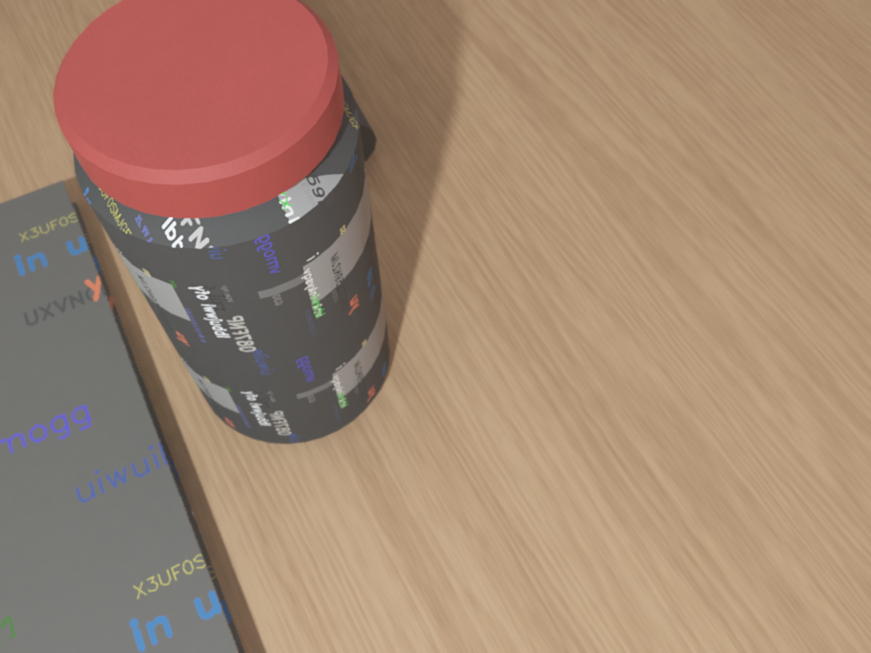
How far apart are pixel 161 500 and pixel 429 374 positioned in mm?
96

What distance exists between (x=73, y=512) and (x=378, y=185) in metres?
0.161

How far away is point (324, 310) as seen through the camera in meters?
0.222

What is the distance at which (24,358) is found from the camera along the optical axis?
11.37 inches

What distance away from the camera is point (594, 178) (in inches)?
13.37

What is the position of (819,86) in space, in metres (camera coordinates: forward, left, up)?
(0.361, -0.160, 0.100)

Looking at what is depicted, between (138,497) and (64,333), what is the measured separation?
0.067 meters

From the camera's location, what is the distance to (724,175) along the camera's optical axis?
339 millimetres

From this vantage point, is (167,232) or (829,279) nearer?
(167,232)

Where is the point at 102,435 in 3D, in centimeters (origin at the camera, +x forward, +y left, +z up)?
(27.5, 10.5, -3.5)

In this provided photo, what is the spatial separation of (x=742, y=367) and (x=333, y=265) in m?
0.159

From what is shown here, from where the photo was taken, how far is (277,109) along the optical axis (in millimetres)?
177

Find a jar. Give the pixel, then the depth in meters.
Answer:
(236, 202), 0.178 meters

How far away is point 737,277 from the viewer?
0.316 metres

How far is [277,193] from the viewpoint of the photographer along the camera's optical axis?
0.182 meters

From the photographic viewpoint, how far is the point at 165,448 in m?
0.286

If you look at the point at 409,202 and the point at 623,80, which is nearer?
the point at 409,202

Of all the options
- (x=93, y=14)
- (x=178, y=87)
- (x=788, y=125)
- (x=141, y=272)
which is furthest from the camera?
(x=93, y=14)
